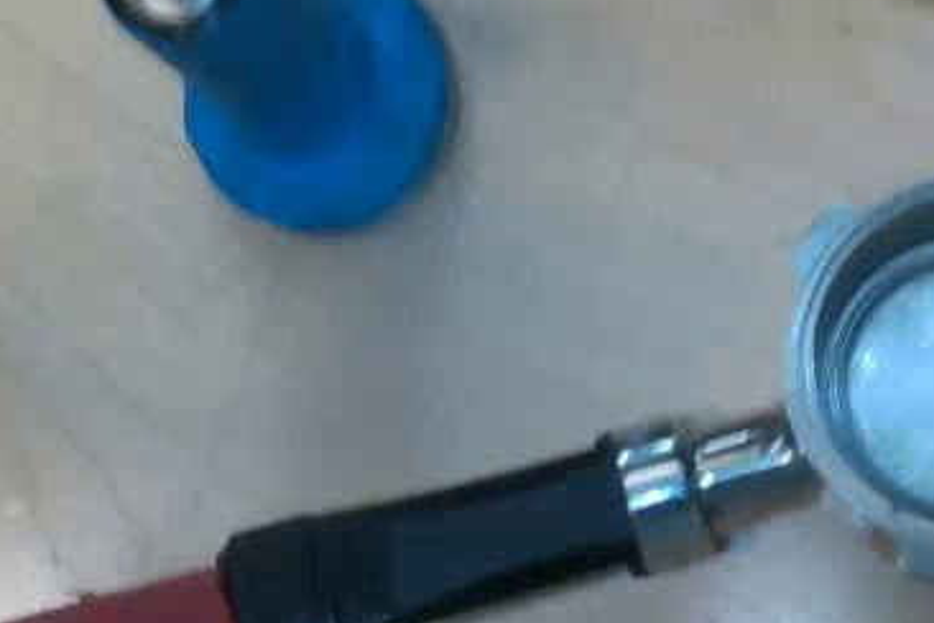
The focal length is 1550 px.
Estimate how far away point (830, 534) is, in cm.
27.9
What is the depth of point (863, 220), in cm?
24.3
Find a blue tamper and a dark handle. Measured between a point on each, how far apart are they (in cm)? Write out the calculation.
Blue tamper: at (310, 57), depth: about 25.9 cm
Dark handle: at (320, 583), depth: about 26.5 cm
Difference in the image plane: about 8.8 cm
Depth difference = 26.5 - 25.9 = 0.6 cm
Distance = sqrt(difference in the image plane^2 + depth difference^2) = sqrt(8.8^2 + 0.6^2) = 8.8 cm
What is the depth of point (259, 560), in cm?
26.6
